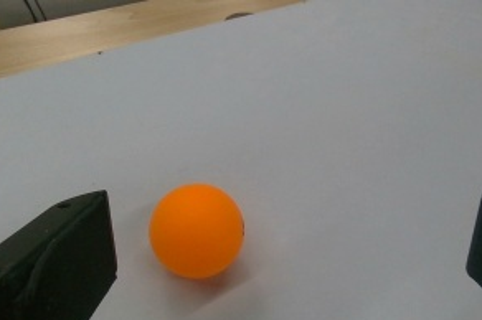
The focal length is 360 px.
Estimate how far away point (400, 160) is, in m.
0.226
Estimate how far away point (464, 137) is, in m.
0.247
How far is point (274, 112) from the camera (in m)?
0.242
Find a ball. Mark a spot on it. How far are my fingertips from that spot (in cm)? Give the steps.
Where the fingertips would meet: pixel (284, 204), depth: about 11.2 cm
Ball: pixel (197, 230), depth: about 14.2 cm
Ahead = object depth - fingertip depth = 14.2 - 11.2 = 3.0 cm
Right of the fingertips: about -3.2 cm
Down from the fingertips: about 1.1 cm
Total distance = sqrt(ahead^2 + right^2 + down^2) = sqrt(3.0^2 + (-3.2)^2 + 1.1^2) = 4.5 cm
